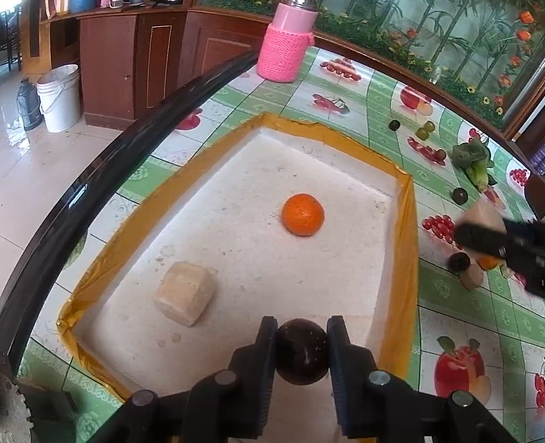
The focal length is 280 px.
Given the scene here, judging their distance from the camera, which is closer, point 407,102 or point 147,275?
point 147,275

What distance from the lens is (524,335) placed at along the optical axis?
0.230 meters

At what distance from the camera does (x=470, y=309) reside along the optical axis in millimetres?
234

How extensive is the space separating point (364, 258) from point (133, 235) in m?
0.191

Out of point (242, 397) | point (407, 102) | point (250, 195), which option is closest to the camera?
point (242, 397)

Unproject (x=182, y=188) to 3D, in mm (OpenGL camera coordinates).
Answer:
(-72, 27, -212)

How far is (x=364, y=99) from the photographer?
20.53 inches

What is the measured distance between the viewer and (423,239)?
282 mm

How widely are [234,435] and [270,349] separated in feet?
0.120

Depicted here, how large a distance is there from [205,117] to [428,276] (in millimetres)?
316

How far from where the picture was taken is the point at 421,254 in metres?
0.266

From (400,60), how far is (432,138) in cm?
85.2

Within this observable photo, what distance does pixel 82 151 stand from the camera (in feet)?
4.091

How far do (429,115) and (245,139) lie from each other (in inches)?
19.75

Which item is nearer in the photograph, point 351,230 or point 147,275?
point 147,275

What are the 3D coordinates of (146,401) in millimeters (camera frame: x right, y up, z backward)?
(-37, -49, -60)

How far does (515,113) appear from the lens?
3.260 feet

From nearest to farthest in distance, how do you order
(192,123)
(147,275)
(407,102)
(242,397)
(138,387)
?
(242,397)
(138,387)
(147,275)
(192,123)
(407,102)

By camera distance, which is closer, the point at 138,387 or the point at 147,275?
the point at 138,387

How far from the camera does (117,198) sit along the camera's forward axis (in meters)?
0.216

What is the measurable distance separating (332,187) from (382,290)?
0.408 ft

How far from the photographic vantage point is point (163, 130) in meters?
0.282

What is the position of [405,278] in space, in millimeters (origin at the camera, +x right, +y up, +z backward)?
(99, -42, -187)
